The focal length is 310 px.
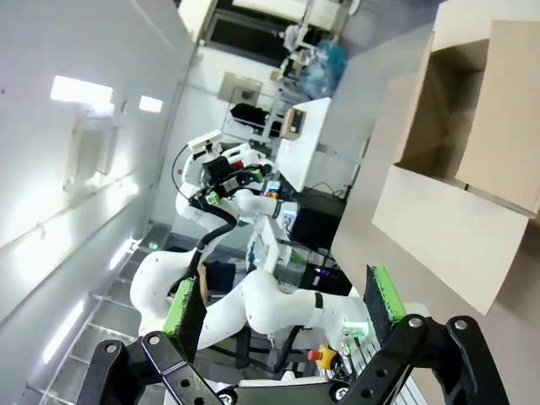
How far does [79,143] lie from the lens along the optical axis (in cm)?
205.3

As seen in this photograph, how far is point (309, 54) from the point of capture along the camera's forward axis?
3928 millimetres

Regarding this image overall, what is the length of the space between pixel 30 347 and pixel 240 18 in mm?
5350

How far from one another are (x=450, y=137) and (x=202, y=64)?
5018mm

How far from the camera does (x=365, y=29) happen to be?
10.895 ft

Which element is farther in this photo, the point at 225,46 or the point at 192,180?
the point at 225,46

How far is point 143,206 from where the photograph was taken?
4474 millimetres

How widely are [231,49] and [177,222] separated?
10.219ft

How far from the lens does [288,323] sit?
789 mm

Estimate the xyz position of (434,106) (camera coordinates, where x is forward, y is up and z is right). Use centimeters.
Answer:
(51.3, 19.8, 31.8)

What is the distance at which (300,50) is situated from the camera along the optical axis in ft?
13.781

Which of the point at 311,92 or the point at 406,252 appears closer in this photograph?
the point at 406,252

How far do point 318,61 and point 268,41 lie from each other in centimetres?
162.4

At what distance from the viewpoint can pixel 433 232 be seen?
0.409 meters

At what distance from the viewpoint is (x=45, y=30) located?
1.162 meters

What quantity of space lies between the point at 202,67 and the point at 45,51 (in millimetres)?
3815

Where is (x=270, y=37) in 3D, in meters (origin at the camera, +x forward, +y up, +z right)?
(4.684, 2.927, -0.003)

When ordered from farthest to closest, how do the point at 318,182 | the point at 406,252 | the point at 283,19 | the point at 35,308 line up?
the point at 283,19 > the point at 318,182 > the point at 35,308 > the point at 406,252

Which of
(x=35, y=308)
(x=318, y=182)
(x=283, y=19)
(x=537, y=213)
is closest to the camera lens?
(x=537, y=213)

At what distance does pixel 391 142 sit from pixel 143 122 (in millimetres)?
3339

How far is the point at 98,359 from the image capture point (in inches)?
3.31

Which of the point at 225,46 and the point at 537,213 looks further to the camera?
the point at 225,46

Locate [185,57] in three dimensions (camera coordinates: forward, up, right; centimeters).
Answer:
(417.5, 230.9, -130.1)
